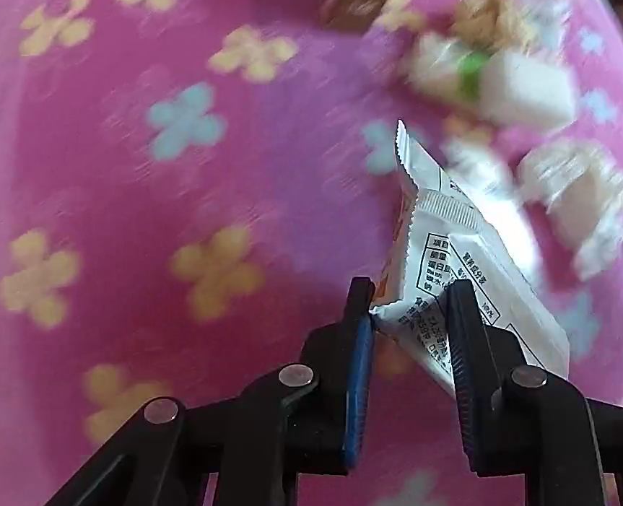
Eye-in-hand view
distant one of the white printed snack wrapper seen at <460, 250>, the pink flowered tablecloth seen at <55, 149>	the pink flowered tablecloth
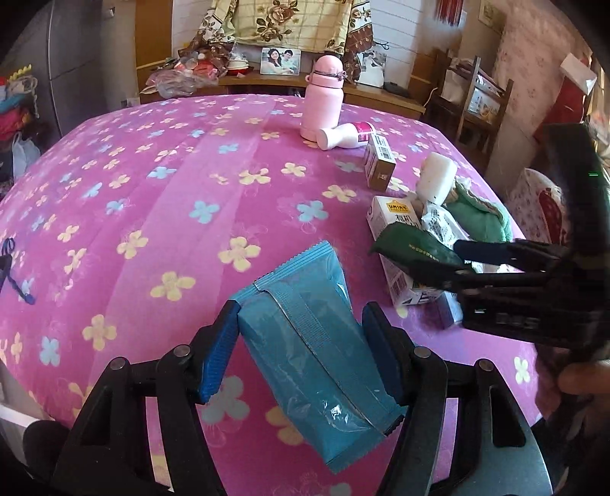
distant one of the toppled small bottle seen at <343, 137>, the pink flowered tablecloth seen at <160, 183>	the toppled small bottle
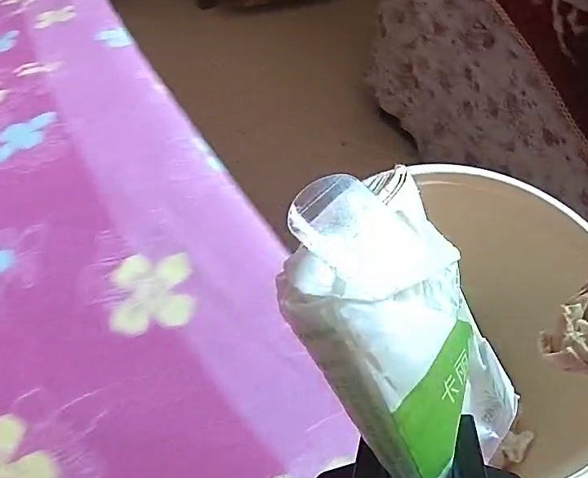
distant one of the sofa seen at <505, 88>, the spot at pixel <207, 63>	the spot at pixel <207, 63>
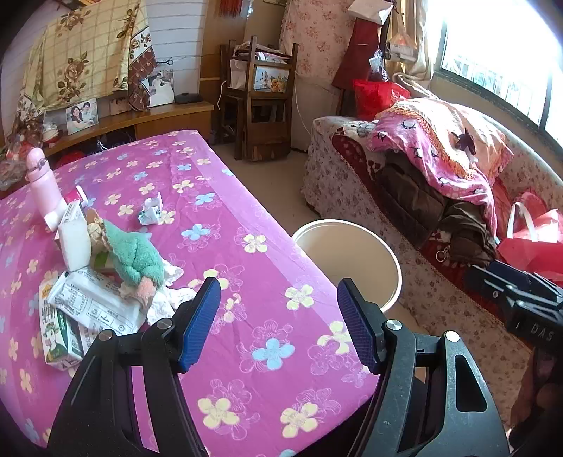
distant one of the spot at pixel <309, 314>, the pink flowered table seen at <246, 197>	the pink flowered table seen at <246, 197>
